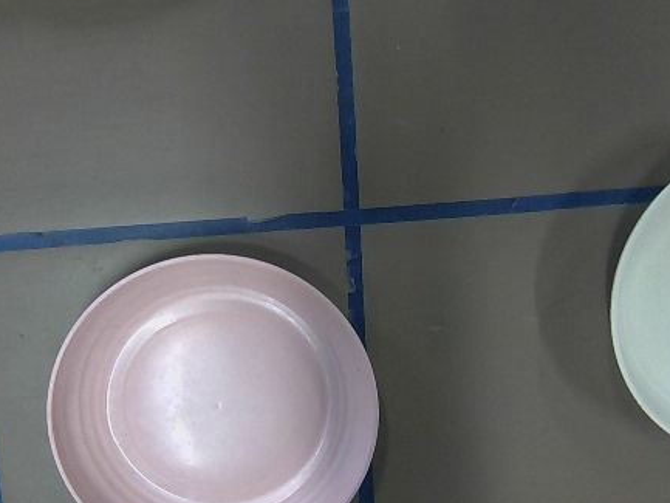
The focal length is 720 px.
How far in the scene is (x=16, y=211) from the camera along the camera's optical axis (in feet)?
1.415

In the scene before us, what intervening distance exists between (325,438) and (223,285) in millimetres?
120

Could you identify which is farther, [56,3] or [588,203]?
[588,203]

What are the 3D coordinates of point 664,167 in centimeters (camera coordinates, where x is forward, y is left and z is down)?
(46.3, -20.6, -5.2)

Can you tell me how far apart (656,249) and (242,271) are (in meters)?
0.259

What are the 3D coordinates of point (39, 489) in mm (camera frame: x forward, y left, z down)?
(458, 194, 157)

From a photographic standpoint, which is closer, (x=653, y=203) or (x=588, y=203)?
(x=653, y=203)

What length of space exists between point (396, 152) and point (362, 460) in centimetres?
19.4

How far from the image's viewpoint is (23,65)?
1.377 ft

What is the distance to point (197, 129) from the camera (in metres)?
0.434

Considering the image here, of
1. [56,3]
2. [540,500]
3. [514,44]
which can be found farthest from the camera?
[540,500]

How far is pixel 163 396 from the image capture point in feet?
1.480

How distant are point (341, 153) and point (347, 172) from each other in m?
0.012

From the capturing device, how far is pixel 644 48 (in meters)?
0.452

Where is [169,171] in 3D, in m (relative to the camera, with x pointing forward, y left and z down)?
(0.437, 0.102, -0.049)

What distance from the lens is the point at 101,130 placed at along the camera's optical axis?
16.90 inches

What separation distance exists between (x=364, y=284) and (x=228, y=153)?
11.8 cm

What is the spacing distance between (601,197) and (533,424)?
0.154m

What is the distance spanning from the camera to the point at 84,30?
0.420m

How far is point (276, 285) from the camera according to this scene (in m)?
0.447

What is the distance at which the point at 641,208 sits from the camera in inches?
18.32

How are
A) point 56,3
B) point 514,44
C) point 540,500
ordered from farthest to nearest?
point 540,500
point 514,44
point 56,3
